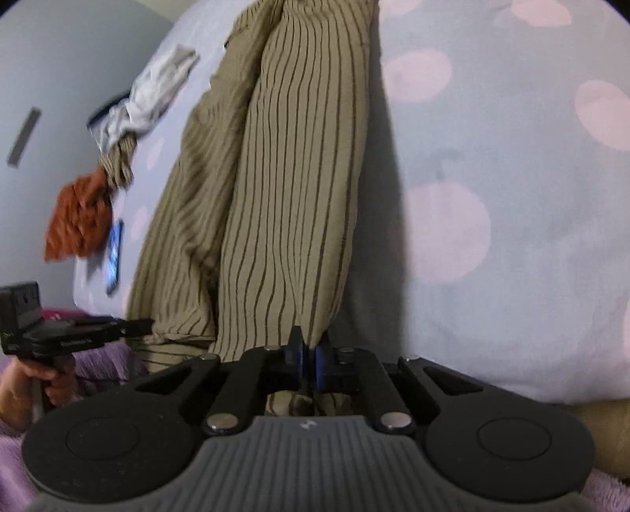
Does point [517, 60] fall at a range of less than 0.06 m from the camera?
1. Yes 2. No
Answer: 2. No
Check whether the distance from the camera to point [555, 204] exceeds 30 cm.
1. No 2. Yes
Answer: 1. No
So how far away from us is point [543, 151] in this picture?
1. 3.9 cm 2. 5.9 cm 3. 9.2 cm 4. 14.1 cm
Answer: 4. 14.1 cm
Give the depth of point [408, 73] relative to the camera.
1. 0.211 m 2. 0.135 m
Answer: 1. 0.211 m
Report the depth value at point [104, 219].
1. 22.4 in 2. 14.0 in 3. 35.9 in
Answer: 1. 22.4 in
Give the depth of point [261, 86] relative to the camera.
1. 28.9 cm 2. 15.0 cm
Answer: 1. 28.9 cm
